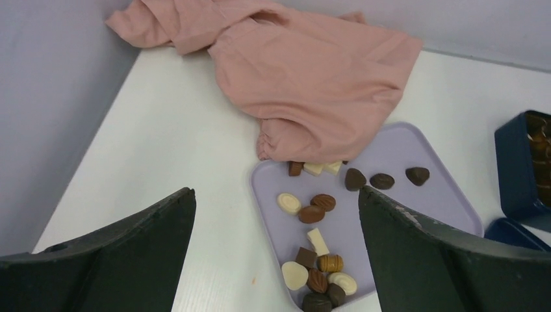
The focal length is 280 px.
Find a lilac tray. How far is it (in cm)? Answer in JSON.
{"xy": [398, 151], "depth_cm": 46.6}
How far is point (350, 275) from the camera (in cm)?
36.9
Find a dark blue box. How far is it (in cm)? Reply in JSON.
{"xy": [525, 208], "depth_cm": 40.1}
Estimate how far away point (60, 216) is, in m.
0.37
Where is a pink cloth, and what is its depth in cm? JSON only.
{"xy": [314, 68], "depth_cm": 46.8}
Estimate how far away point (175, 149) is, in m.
0.43
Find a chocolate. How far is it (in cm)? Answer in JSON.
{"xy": [355, 179], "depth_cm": 41.4}
